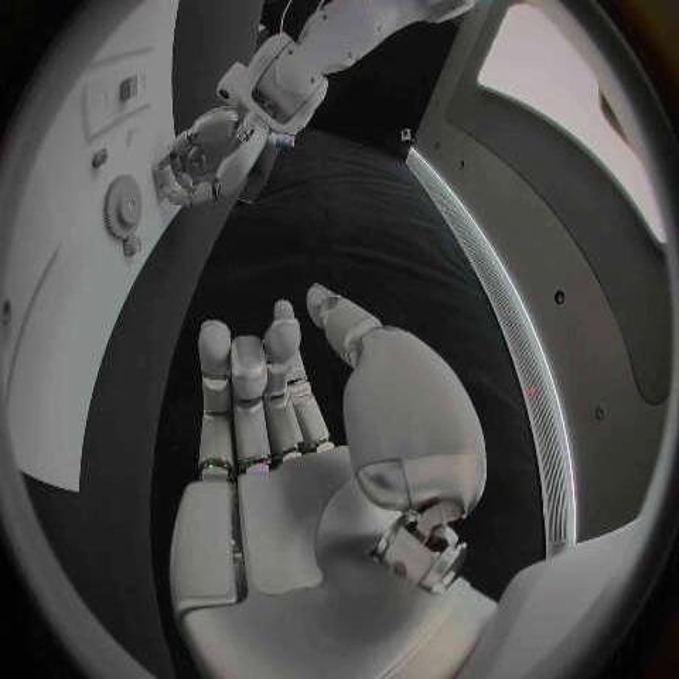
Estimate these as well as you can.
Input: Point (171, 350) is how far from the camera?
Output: About 28.2 cm.
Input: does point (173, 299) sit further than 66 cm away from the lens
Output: Nope.
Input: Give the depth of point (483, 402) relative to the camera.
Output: About 78.9 cm.
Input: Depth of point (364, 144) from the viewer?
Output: About 219.7 cm.
